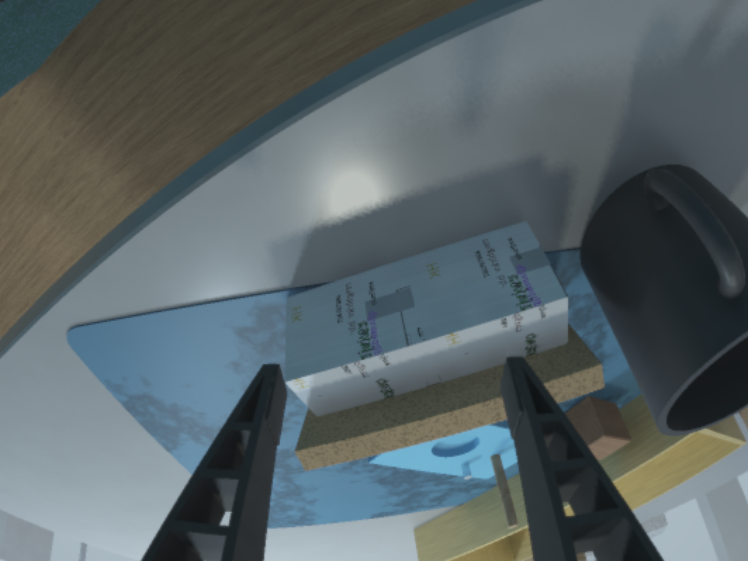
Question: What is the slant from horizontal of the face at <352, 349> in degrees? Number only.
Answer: 90

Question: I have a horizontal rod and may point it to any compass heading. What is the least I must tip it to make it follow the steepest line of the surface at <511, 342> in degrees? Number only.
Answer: 0

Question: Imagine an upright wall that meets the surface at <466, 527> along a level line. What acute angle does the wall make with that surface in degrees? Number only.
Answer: 0

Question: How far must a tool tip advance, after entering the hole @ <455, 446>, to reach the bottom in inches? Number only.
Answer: 0.3

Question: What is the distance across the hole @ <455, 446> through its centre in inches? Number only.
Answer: 1.5

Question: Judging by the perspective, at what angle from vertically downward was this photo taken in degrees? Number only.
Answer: 44

